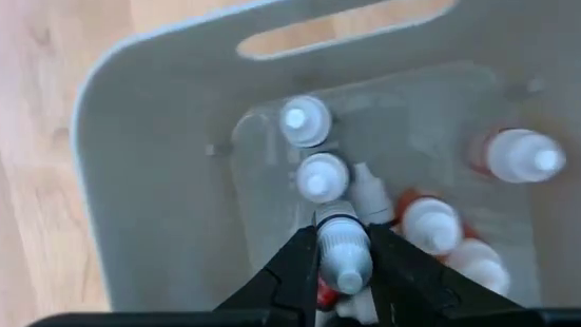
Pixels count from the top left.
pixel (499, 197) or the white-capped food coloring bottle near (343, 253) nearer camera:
the white-capped food coloring bottle near (343, 253)
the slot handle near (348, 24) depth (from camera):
0.15 meters
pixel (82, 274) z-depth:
0.18 meters
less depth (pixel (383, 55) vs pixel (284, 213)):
pixel (383, 55)
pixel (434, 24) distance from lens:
0.10 meters
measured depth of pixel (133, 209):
0.10 meters
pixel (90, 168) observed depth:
0.09 meters
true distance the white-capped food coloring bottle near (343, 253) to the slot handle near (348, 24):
0.10 meters
